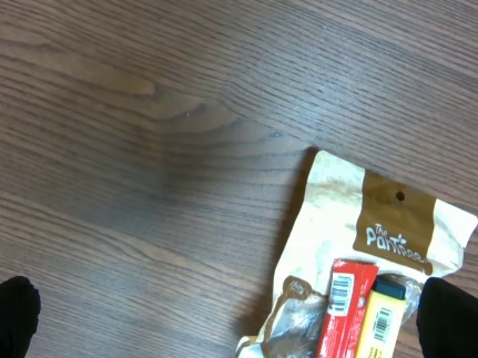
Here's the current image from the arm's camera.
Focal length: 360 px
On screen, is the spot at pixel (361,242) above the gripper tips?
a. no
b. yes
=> b
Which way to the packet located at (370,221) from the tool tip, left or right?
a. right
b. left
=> a
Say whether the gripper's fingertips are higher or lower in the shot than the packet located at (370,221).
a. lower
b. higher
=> a
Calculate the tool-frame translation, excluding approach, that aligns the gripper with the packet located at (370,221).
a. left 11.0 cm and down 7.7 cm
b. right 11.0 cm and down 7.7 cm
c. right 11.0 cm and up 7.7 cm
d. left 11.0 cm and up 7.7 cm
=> b
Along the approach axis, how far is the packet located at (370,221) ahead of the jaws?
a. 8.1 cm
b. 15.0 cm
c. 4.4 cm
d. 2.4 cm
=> b
